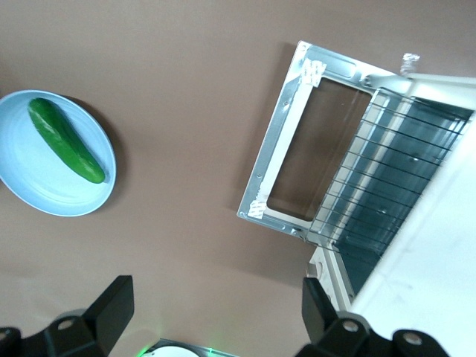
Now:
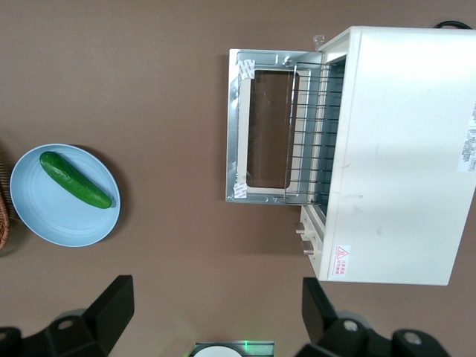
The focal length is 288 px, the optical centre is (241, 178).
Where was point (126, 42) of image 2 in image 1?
out of view
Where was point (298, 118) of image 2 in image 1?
[351, 153]
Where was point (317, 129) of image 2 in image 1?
[368, 171]
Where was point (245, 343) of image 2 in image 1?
[210, 350]
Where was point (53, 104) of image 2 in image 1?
[60, 42]
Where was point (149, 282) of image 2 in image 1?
[125, 269]
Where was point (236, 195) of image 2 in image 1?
[250, 213]
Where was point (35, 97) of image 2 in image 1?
[38, 25]
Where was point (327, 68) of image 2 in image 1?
[410, 102]
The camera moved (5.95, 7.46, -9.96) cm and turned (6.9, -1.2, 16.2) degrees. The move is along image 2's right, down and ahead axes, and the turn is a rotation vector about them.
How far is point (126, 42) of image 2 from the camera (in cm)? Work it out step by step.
Match in image 1: out of view, so can't triangulate
Estimated depth ≈ 53.2 cm
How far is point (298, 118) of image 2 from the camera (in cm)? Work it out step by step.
Match in image 1: (351, 153)
Lens distortion: small
Without the rotation = (351, 153) rotated by (-6.9, 1.2, -16.2) degrees = (350, 157)
Disparity in x = 350 - 298 = 52 px
Pixels from centre = 350 - 241 = 109 px
Depth = (focal length × move right - pixels from centre × move ahead) / disparity = (288 × 5.95 - 109 × (-9.96)) / 52 = (1713.6 - (-1085.64)) / 52 = 2799.24 / 52 = 53.8 cm
